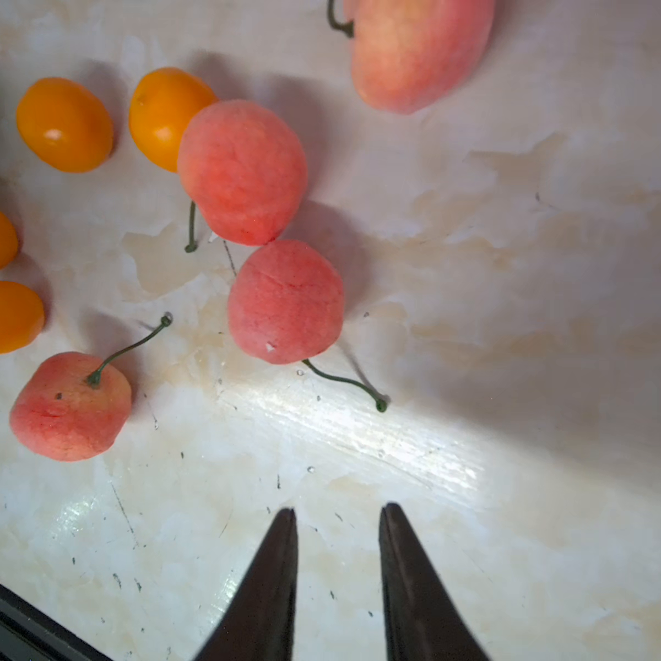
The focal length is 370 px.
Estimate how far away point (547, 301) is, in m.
0.123
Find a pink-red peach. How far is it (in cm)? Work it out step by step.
Pixel: (287, 292)
Endpoints: (228, 302), (344, 302)
Span in pixels = 344 − 228 = 116 px
Actual span ≈ 3.8 cm
Distance = focal length × actual span / span in pixels = 370 × 3.8 / 116 = 12.1 cm
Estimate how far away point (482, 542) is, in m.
0.140
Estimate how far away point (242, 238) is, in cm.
12.5
